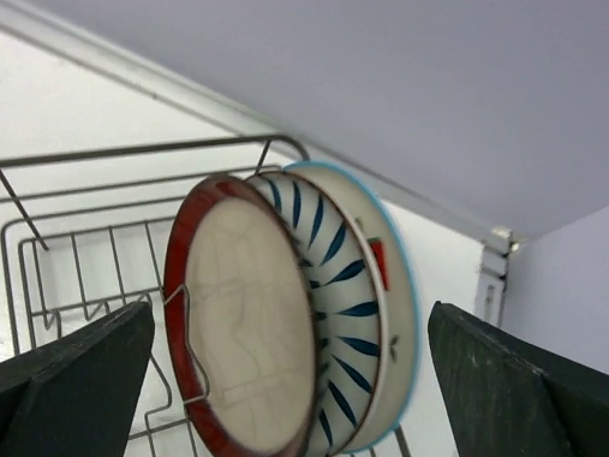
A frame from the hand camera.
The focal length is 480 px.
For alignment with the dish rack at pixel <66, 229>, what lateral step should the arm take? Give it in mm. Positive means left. +194
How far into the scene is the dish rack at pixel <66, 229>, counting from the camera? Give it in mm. 411
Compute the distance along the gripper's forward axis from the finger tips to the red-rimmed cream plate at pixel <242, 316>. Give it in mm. 88
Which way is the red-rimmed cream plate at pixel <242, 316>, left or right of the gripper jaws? left
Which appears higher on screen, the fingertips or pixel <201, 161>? pixel <201, 161>
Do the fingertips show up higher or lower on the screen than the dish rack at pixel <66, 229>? lower
